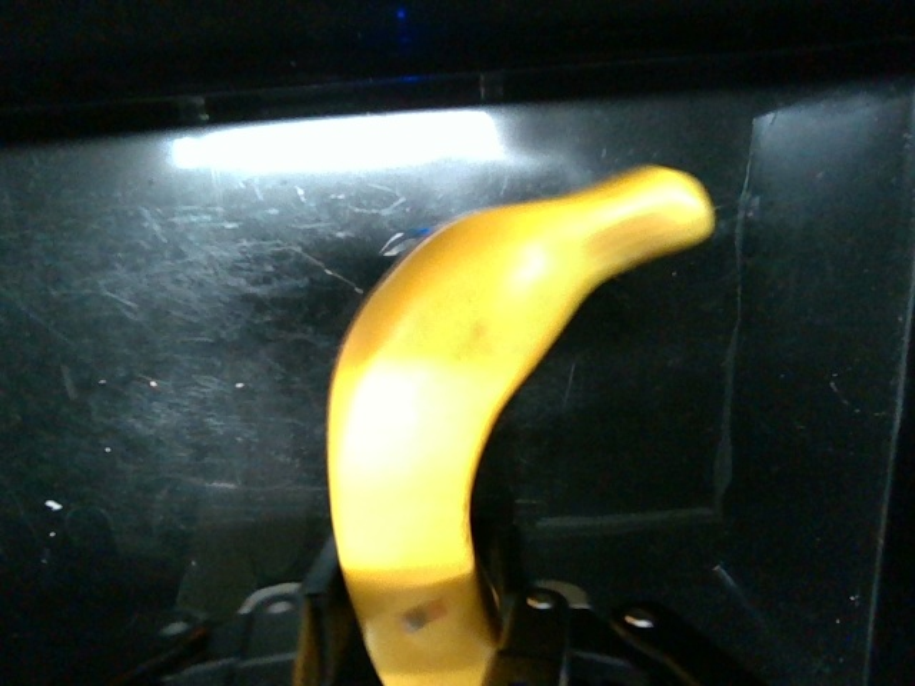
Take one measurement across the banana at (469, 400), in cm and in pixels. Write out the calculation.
Physical size ~ 11.2 cm
Opposite edges: (358, 622), (574, 193)
Apparent size = sqrt((574 - 358)**2 + (622 - 193)**2) = 480 px
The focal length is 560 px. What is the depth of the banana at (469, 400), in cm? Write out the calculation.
Distance = focal length * physical size / apparent size = 560 * 11.2 / 480 = 13.1 cm
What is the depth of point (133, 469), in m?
0.156
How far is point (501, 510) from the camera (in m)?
0.163
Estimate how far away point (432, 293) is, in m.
0.118
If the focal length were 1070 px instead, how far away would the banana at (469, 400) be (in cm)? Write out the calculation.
Distance = focal length * physical size / apparent size = 1070 * 11.2 / 480 = 25.0 cm
